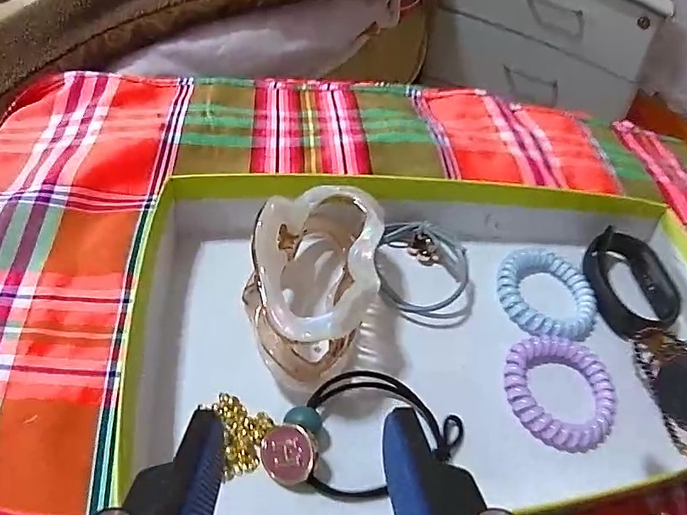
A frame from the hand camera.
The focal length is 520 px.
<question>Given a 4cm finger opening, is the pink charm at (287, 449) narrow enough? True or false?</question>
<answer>true</answer>
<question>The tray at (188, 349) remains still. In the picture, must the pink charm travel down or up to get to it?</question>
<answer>up</answer>
